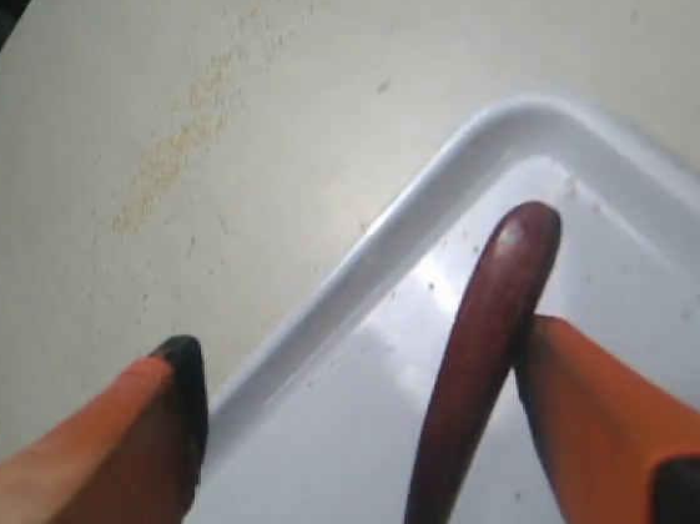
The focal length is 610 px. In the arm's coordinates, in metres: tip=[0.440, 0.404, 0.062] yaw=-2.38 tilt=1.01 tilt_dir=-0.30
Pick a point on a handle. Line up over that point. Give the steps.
Handle: pixel (514, 266)
Spot straight below the gripper: (524, 429)
Gap right in the picture ≈ 0.035 m
Gap up in the picture ≈ 0.014 m
Picture right, in the arm's axes = (cos(yaw), sin(yaw)) = (cos(-2.38), sin(-2.38)) = (-0.724, -0.690)
Picture up, in the arm's axes = (-sin(yaw), cos(yaw)) = (0.690, -0.724)
Move = gap right · picture right + gap up · picture up = 0.035 · (-0.724, -0.690) + 0.014 · (0.690, -0.724) = (-0.016, -0.034) m
New position = tip + move = (0.440, 0.404) + (-0.016, -0.034) = (0.424, 0.370) m
Distance to move = √((-0.016)² + (-0.034)²) = 0.038 m
Lined up before the move (within 0.02 m)? 0.038 ≥ 0.02, so no
